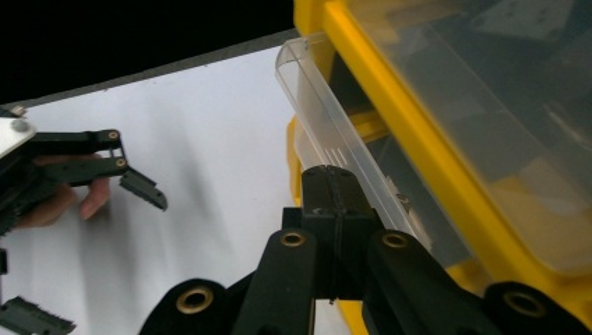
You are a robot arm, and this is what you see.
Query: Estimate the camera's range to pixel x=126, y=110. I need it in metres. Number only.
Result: 0.362
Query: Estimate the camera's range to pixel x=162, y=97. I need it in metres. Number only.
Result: 0.373
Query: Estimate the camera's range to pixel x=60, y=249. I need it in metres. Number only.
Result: 0.286
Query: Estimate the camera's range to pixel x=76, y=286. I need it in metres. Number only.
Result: 0.270
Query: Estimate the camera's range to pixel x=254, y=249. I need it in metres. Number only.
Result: 0.287
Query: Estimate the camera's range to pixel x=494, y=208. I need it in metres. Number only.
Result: 0.081
